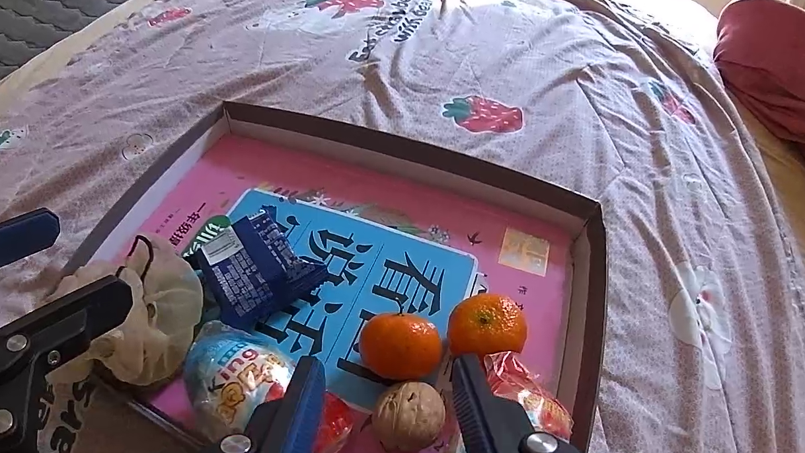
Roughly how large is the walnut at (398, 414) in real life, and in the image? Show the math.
Real size ≈ 3.1 cm
Opposite edges: (373, 412), (444, 419)
Size in pixels = √((444 - 373)² + (419 - 412)²) = 71 px
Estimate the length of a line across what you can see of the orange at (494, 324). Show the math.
Real size ≈ 3.9 cm
Opposite edges: (448, 324), (526, 324)
Size in pixels = 526 - 448 = 78 px
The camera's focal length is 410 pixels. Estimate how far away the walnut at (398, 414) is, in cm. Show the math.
Distance = focal length · real size / size in pixels = 410 · 3.1 / 71 = 17.9 cm
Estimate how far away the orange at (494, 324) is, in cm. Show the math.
Distance = focal length · real size / size in pixels = 410 · 3.9 / 78 = 20.5 cm
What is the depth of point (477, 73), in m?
0.382
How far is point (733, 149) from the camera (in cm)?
34.0
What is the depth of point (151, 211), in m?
0.257
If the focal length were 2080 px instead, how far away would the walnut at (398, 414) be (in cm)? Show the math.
Distance = focal length · real size / size in pixels = 2080 · 3.1 / 71 = 90.8 cm
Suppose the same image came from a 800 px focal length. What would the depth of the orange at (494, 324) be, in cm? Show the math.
Distance = focal length · real size / size in pixels = 800 · 3.9 / 78 = 40.0 cm
